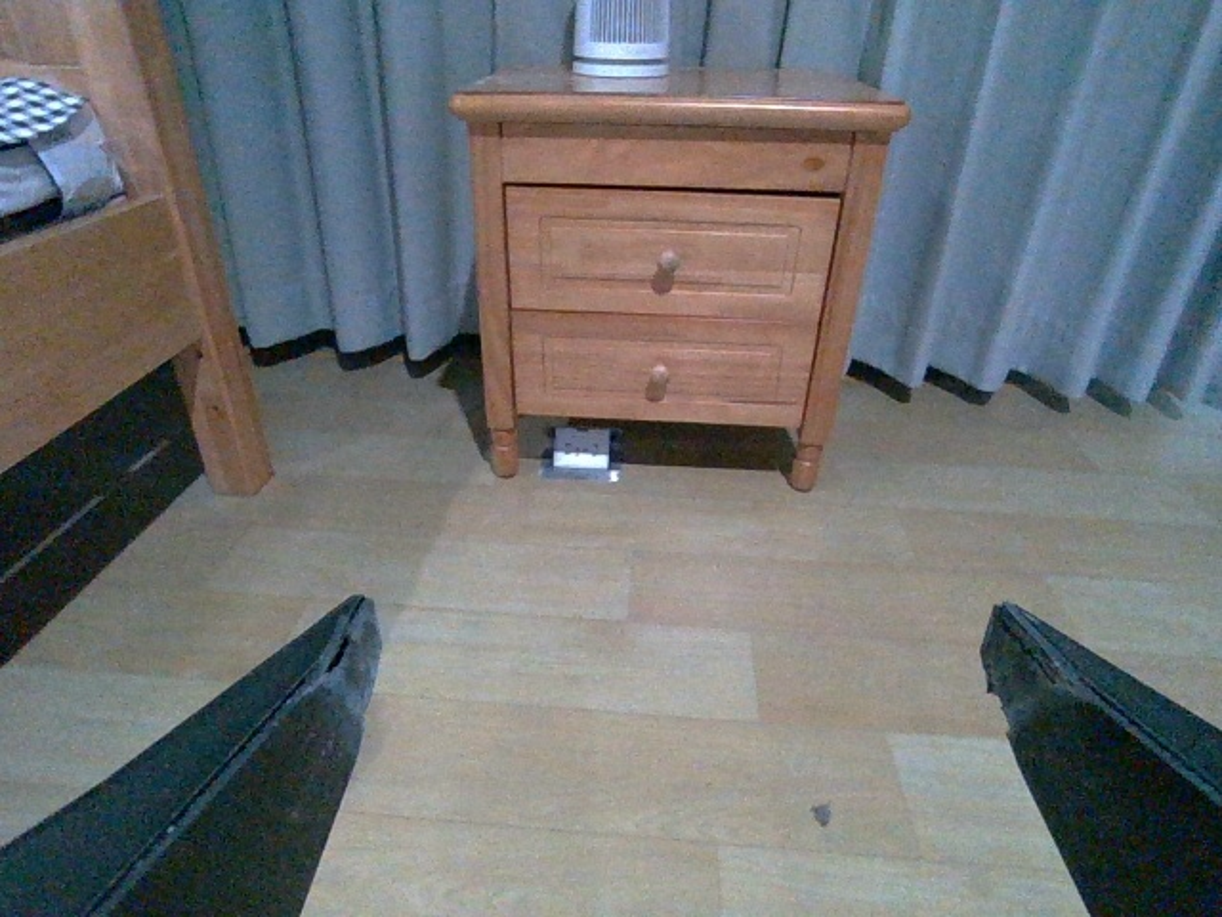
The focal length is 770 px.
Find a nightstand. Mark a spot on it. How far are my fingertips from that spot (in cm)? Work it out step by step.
Where the fingertips would meet: pixel (677, 630), depth ≈ 10.2 cm
Nightstand: pixel (673, 228), depth ≈ 84.7 cm
Forward = object depth - fingertip depth = 84.7 - 10.2 = 74.5 cm
Right of the fingertips ≈ 6.1 cm
Down from the fingertips ≈ -29.0 cm
Distance = √(forward² + right² + down²) = √(74.5² + 6.1² + (-29.0)²) = 80.2 cm
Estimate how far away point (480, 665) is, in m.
0.782
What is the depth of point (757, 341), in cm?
90.5
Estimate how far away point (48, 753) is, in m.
0.671
